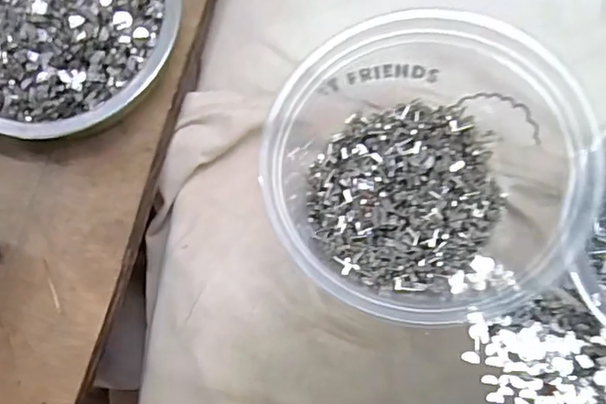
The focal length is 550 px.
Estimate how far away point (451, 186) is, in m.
0.227
